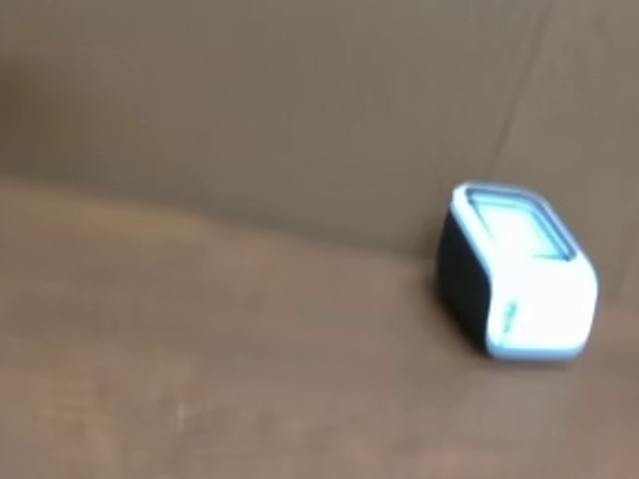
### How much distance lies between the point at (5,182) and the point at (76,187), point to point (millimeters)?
Just about 59 mm.

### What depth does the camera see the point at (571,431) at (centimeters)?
Roughly 46 cm from the viewpoint.

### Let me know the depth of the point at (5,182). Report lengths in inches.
I'd say 24 in.

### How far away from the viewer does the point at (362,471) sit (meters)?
0.39 m or so.

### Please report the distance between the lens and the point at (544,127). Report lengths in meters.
It's 0.61 m away.

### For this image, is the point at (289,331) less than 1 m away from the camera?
Yep.

